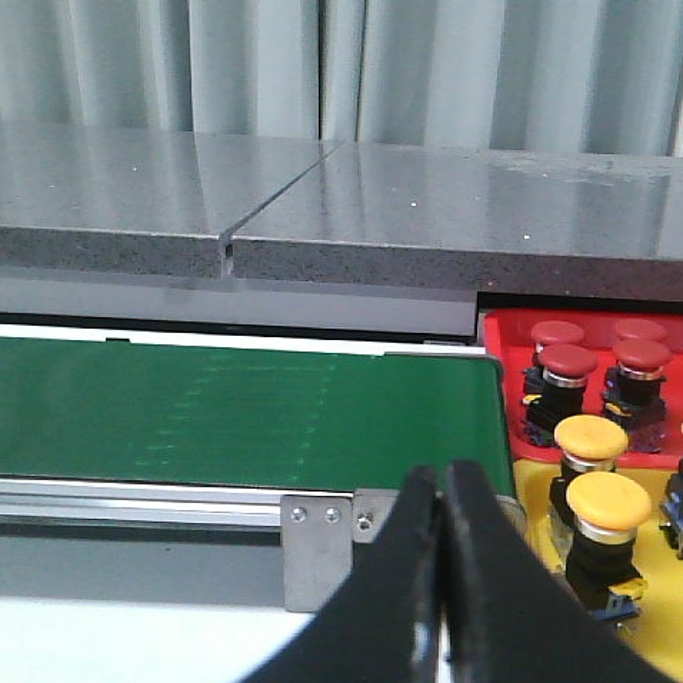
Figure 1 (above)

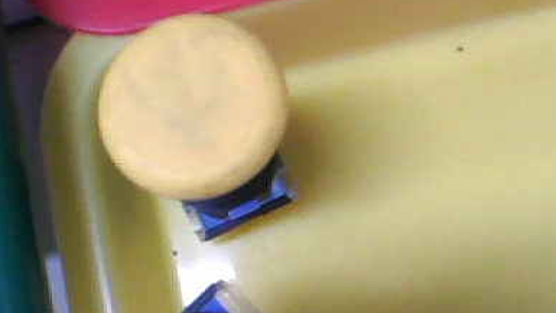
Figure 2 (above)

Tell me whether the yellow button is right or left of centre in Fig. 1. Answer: Right.
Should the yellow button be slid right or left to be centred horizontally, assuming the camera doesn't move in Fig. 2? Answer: Right.
